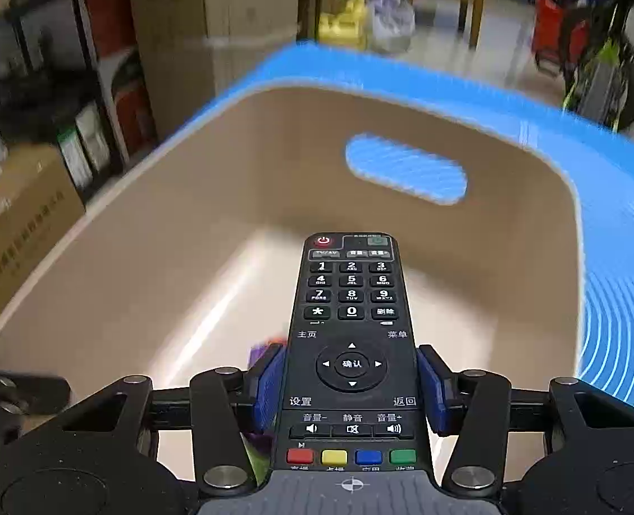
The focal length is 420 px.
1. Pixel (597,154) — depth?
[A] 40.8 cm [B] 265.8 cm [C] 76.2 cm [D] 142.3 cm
[A]
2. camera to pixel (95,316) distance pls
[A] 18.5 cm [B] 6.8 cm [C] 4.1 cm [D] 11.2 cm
[A]
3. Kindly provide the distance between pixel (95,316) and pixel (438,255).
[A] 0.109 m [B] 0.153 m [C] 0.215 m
[C]
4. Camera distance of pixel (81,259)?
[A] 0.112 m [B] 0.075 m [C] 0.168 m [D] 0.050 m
[C]
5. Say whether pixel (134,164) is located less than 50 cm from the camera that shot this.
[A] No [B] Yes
[A]
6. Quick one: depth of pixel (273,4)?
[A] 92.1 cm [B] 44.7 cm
[A]
